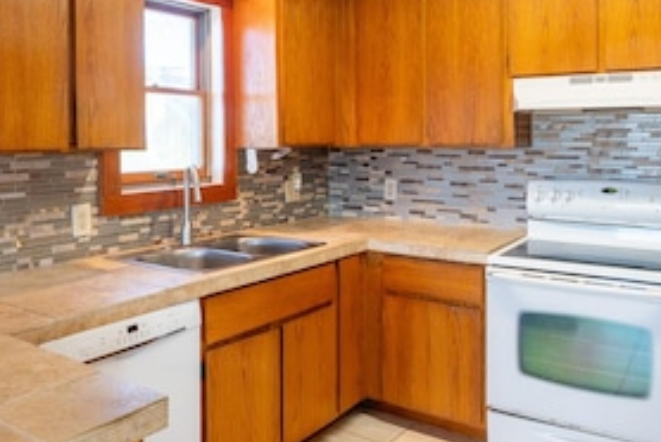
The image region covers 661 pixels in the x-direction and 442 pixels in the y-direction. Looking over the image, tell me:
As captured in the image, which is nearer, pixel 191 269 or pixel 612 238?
pixel 191 269

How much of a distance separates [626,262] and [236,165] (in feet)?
5.69

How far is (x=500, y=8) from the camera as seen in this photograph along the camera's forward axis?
2.74 metres

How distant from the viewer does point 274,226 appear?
3.20m

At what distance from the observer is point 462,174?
126 inches

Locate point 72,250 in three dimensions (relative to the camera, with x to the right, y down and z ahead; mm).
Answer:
(-951, 97, 2288)

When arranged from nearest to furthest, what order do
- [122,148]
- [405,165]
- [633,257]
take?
1. [122,148]
2. [633,257]
3. [405,165]

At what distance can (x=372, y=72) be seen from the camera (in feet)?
10.2

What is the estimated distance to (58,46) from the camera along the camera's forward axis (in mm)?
1871

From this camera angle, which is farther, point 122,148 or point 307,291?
point 307,291

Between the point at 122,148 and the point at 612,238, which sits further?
the point at 612,238

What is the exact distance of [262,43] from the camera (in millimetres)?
2806

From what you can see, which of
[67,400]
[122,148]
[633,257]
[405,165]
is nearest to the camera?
[67,400]

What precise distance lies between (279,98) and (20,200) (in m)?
1.19

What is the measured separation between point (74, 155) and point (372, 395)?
5.56 feet

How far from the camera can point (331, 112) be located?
3132 millimetres

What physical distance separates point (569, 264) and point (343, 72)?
147 centimetres

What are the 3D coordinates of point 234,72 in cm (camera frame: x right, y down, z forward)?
(-46, -72, 290)

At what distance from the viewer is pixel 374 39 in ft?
10.2

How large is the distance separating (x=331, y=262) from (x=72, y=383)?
162cm

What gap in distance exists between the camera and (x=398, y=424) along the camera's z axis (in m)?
3.00

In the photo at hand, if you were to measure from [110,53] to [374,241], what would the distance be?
55.6 inches

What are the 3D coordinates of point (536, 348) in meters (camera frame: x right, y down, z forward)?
(0.79, 0.47, 2.49)
